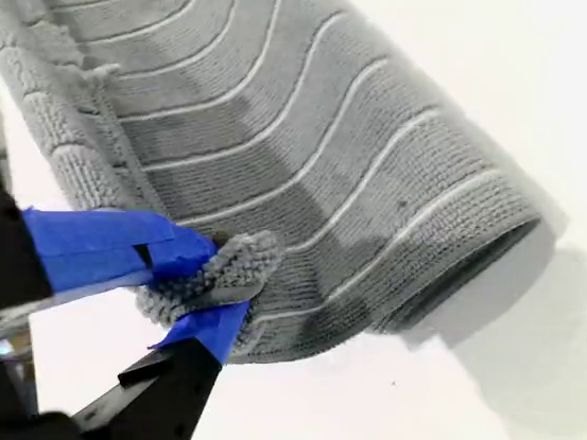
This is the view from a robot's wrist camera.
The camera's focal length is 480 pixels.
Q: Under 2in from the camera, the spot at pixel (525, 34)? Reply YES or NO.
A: NO
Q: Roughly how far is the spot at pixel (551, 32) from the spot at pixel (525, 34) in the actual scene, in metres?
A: Around 0.007m
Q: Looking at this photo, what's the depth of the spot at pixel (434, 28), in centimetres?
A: Around 15.8cm
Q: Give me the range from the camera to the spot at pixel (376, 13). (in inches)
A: Around 6.7in
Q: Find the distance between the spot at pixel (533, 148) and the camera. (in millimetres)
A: Around 141mm
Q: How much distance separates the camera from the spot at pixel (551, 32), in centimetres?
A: Around 13.6cm
